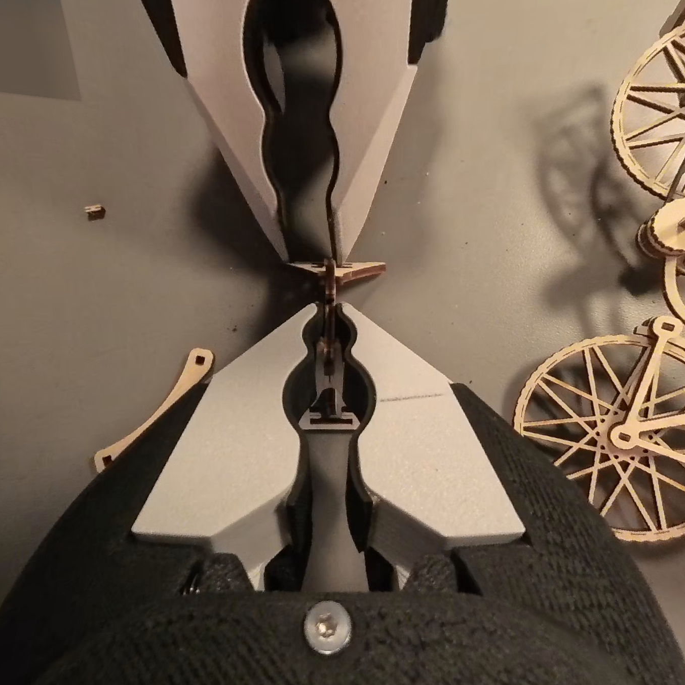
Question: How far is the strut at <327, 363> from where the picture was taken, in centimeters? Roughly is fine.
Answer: Looks like 13 centimeters.

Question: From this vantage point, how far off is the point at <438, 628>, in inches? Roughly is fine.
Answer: Somewhere near 2 inches.

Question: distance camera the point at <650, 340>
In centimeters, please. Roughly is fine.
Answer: It's about 14 centimeters away.

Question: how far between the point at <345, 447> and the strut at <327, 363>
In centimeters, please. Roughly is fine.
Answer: It's about 4 centimeters.

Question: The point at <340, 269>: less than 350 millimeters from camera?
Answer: Yes

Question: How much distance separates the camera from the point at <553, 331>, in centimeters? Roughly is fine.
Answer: Close to 15 centimeters.

